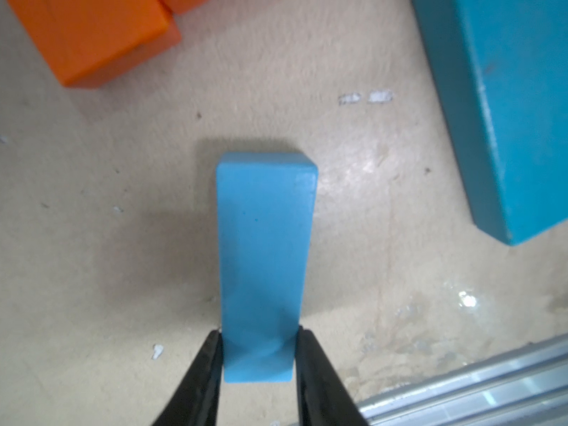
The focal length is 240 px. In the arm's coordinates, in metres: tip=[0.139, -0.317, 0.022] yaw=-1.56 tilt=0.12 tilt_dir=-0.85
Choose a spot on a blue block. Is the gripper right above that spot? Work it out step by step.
Blue block: at (512, 52)
Where the gripper would land: (265, 343)
Offset right in the picture ≈ 0.058 m
Offset up in the picture ≈ 0.093 m
Picture right, in the arm's axes = (cos(yaw), sin(yaw)) = (cos(-1.56), sin(-1.56)) = (0.011, -1.000)
Picture up, in the arm's axes = (-sin(yaw), cos(yaw)) = (1.000, 0.011)
Move = offset right * picture right + offset up * picture up = 0.058 * (0.011, -1.000) + 0.093 * (1.000, 0.011) = (0.094, -0.057) m
Goal = tip + move = (0.139, -0.317) + (0.094, -0.057) = (0.233, -0.374) m
Distance to move = sqrt(0.094^2 + (-0.057)^2) = 0.110 m
Lined up (within 0.02 m)? 0.110 >= 0.02, so no
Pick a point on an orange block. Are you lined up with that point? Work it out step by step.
Orange block: at (93, 37)
Where the gripper would land: (265, 343)
Offset right in the picture ≈ -0.037 m
Offset up in the picture ≈ 0.095 m
Picture right, in the arm's axes = (cos(yaw), sin(yaw)) = (cos(-1.56), sin(-1.56)) = (0.011, -1.000)
Picture up, in the arm's axes = (-sin(yaw), cos(yaw)) = (1.000, 0.011)
Move = offset right * picture right + offset up * picture up = -0.037 * (0.011, -1.000) + 0.095 * (1.000, 0.011) = (0.095, 0.038) m
Goal = tip + move = (0.139, -0.317) + (0.095, 0.038) = (0.234, -0.279) m
Distance to move = sqrt(0.095^2 + 0.038^2) = 0.102 m
Lined up (within 0.02 m)? 0.102 >= 0.02, so no
